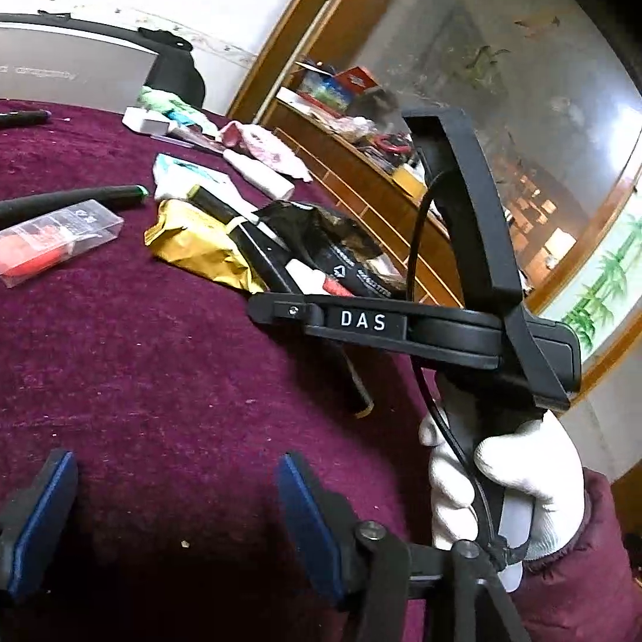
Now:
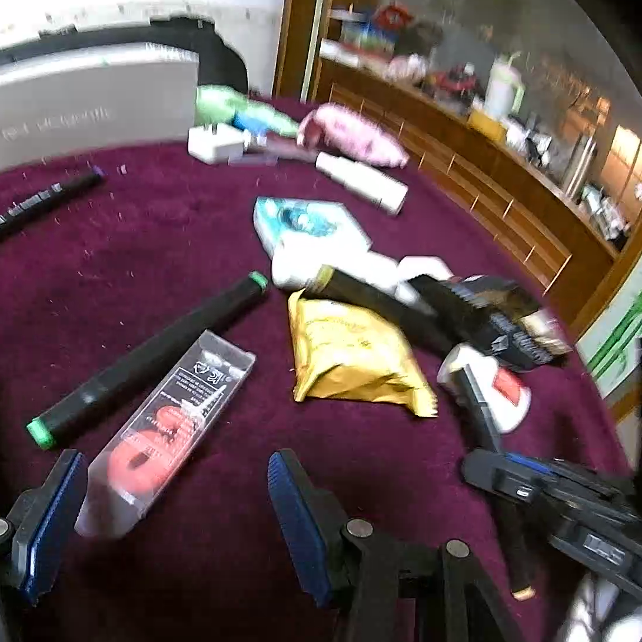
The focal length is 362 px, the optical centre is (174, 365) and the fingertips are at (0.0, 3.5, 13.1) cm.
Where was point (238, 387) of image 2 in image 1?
[107, 241]
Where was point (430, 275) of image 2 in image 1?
[277, 206]
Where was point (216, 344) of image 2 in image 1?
[97, 207]
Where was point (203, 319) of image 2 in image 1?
[92, 194]
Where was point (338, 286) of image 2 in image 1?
[202, 203]
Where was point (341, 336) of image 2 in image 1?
[192, 218]
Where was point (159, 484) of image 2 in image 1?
[30, 259]
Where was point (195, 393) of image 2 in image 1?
[71, 223]
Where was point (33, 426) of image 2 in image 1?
out of view
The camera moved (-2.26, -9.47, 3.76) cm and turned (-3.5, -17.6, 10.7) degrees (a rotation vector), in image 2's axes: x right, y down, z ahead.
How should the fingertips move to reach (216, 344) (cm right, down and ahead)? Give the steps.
Match in image 1: (97, 207)
Lens distortion: too large to triangulate
Depth ≈ 16.5 cm
Right of the camera = (x - centre x) × depth / focal length = (216 - 174) × 16.5 / 362 = 1.9 cm
Down from the camera = (y - centre y) × depth / focal length = (344 - 365) × 16.5 / 362 = -1.0 cm
From the fingertips = (right, down, depth) - fingertips = (1.9, -1.0, 16.5) - (0.0, 3.5, 13.1) = (1.9, -4.5, 3.4) cm
Between the fingers? no
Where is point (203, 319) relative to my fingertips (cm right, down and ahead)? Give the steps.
Match in image 1: (92, 194)
Lens distortion: too large to triangulate
Depth ≈ 17.4 cm
Right of the camera = (x - centre x) × depth / focal length = (203 - 174) × 17.4 / 362 = 1.4 cm
Down from the camera = (y - centre y) × depth / focal length = (319 - 365) × 17.4 / 362 = -2.2 cm
From the fingertips = (right, down, depth) - fingertips = (1.4, -2.2, 17.4) - (0.0, 3.5, 13.1) = (1.4, -5.7, 4.3) cm
Between the fingers? no
